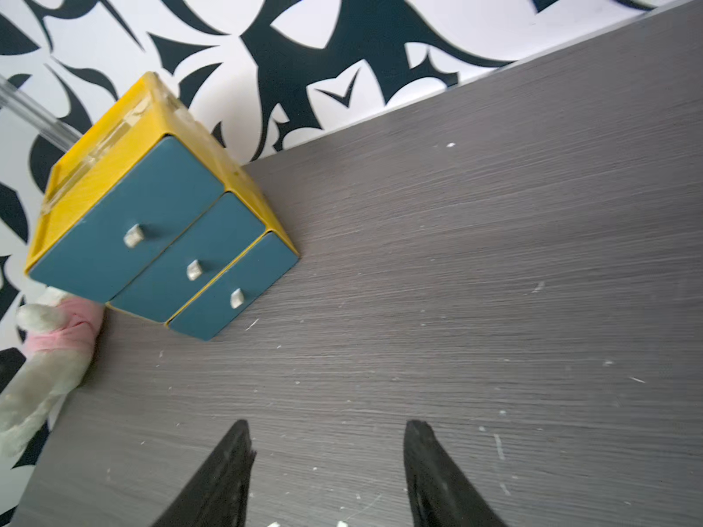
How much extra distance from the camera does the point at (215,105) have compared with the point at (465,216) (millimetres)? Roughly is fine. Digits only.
201
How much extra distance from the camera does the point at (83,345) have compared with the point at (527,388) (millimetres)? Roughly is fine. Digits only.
252
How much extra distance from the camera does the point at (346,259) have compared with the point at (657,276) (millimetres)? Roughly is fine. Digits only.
145
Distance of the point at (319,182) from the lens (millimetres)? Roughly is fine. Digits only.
496
